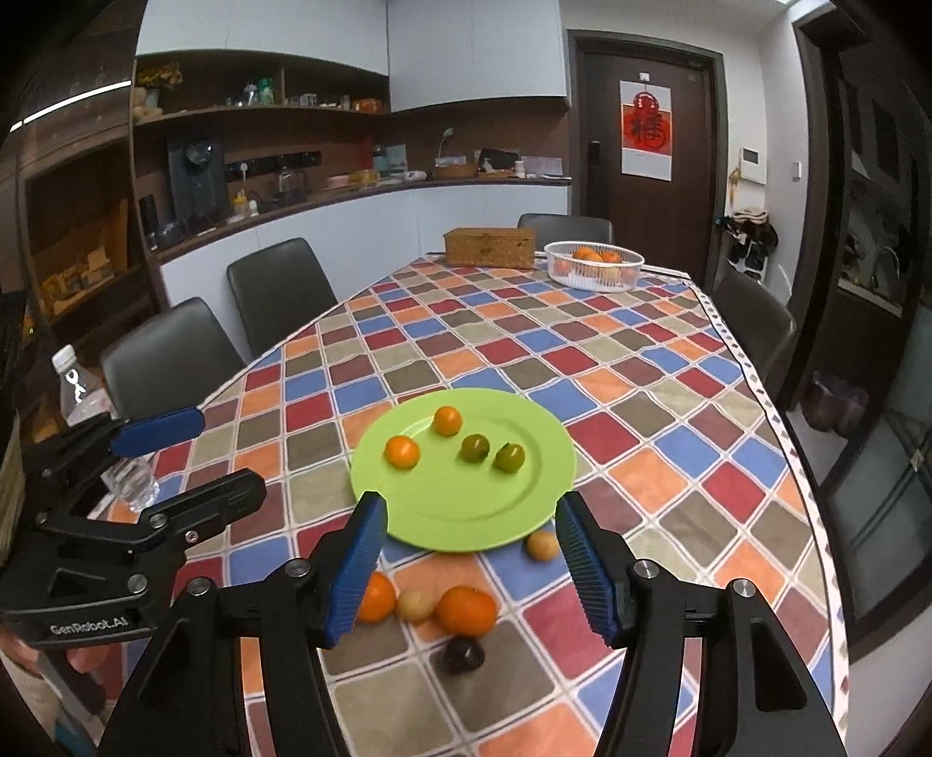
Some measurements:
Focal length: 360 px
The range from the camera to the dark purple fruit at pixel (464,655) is 19.0 centimeters.
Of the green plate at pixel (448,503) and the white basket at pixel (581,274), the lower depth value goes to the green plate.
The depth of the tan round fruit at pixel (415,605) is 22.0 centimeters.
